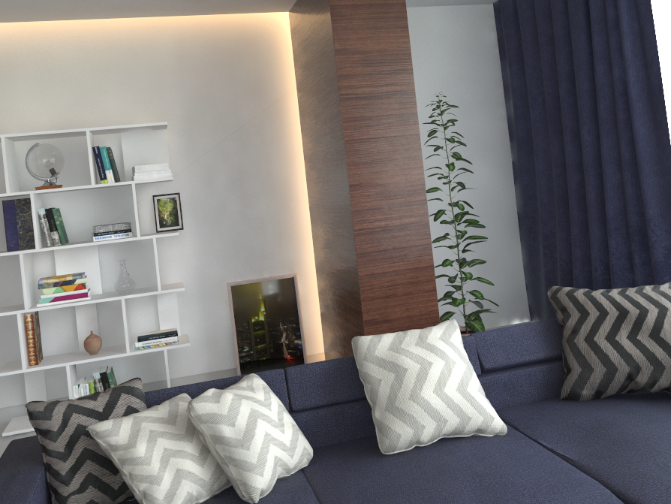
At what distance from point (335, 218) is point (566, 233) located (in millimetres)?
1663

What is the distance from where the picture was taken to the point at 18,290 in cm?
434

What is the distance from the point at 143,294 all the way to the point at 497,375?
2.36 meters

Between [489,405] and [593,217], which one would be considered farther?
[593,217]

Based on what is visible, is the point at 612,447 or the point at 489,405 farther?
the point at 489,405

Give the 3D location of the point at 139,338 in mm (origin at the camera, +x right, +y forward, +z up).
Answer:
(-1257, 4314, -548)

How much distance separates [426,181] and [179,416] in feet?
9.87

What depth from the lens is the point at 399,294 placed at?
149 inches

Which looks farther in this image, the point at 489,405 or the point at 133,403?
the point at 489,405

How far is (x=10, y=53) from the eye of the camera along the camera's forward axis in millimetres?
4202

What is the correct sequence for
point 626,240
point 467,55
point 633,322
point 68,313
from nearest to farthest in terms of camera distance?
point 633,322, point 626,240, point 68,313, point 467,55

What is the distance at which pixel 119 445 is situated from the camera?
2204 millimetres

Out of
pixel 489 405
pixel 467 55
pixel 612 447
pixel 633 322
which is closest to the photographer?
pixel 612 447

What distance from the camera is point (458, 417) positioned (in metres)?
2.52

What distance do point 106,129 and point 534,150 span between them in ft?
9.61

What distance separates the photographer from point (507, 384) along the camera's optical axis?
2.87m

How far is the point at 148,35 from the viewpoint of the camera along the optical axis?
4419 mm

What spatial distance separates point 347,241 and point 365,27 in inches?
48.0

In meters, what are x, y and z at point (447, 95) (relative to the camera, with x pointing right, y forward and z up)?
(0.84, 4.90, 1.17)

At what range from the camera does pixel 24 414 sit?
14.4 feet

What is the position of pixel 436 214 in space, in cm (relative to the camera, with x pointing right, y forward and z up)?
(66, 434, 25)

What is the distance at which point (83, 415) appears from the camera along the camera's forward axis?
2298 mm

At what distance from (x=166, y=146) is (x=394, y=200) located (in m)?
1.72
